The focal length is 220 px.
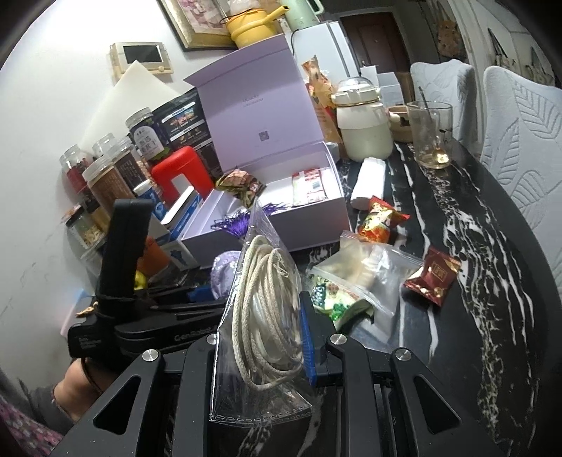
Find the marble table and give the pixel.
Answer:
(491, 316)

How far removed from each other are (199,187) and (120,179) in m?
0.152

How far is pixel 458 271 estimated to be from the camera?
156 mm

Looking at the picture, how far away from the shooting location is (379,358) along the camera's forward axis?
0.226ft

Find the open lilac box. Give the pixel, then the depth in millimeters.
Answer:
(309, 221), 239 millimeters

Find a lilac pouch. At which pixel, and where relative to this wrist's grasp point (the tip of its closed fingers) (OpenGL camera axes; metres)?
(223, 272), offset (-0.055, 0.004, -0.081)

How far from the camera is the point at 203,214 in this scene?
1.138 ft

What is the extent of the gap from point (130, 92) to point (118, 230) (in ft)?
1.953

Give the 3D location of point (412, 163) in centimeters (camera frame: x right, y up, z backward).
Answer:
(24.9, 14.1, -32.3)

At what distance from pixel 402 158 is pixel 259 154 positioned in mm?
287

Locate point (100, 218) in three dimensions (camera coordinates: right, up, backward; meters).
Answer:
(-0.377, 0.046, -0.348)

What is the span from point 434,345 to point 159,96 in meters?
0.804

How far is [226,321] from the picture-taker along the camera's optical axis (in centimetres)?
8.7

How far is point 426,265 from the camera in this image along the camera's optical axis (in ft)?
0.536

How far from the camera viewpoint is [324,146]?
1.252 ft

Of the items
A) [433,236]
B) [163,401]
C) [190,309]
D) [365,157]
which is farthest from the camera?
[365,157]

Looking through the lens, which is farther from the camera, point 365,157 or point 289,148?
point 289,148

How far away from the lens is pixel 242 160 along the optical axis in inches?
16.77

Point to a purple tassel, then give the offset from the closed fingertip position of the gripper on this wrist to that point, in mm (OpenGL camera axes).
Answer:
(235, 221), offset (-50, 58, -125)

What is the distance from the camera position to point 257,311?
0.322 ft

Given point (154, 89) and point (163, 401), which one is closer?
point (163, 401)
